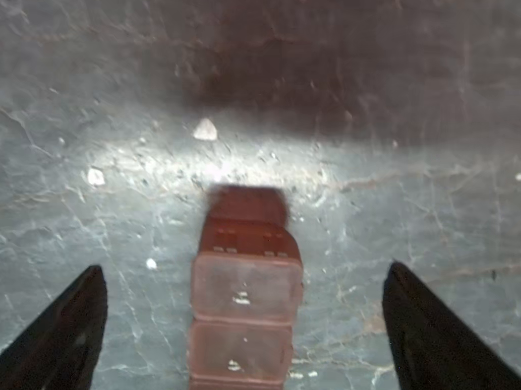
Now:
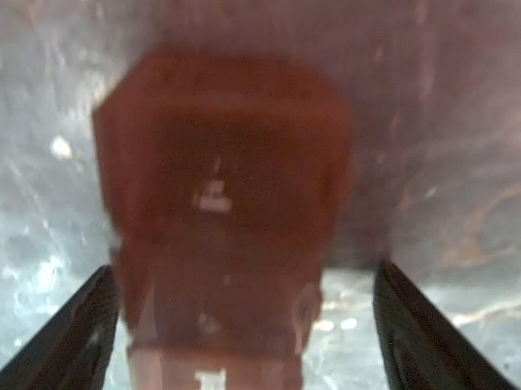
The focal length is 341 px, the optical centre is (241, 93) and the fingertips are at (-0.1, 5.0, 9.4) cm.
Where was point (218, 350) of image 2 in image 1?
[238, 382]
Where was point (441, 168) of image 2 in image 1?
[356, 275]
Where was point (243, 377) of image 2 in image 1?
out of view
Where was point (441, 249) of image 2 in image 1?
[362, 322]
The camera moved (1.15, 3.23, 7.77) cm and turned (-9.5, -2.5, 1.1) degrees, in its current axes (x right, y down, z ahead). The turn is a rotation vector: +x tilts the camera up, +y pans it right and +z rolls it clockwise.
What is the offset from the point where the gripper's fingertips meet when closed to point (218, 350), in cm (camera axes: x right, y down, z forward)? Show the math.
Same point in image 1: (238, 382)
Lens distortion: small, but non-square pixels can throw off triangulation
Depth by eye ≈ 7.2 cm
Right of the camera ≈ -0.5 cm
Down from the camera ≈ 5.1 cm
Offset = (right, down, depth) - fingertips = (-0.5, 5.1, 7.2) - (-0.1, 5.0, 9.4) = (-0.4, 0.1, -2.2) cm
Between the fingers? yes
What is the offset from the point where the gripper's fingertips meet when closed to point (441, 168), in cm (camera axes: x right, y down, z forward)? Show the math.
Same point in image 1: (356, 275)
Lens distortion: small
With the camera's turn undone = (356, 275) rotated by (9.5, 2.5, -1.1) degrees = (367, 208)
Parallax in x = 367 - 441 = -74 px
Pixels from centre = 367 - 241 = 126 px
Depth = (focal length × move right - pixels from centre × move ahead) / parallax = (341 × 1.15 - 126 × 7.77) / (-74) = (392.15 - 979.02) / (-74) = -586.87 / (-74) = 7.9 cm
Right of the camera ≈ 4.7 cm
Down from the camera ≈ 1.6 cm
Offset = (right, down, depth) - fingertips = (4.7, 1.6, 7.9) - (-0.1, 5.0, 9.4) = (4.8, -3.4, -1.5) cm
Between the fingers? no
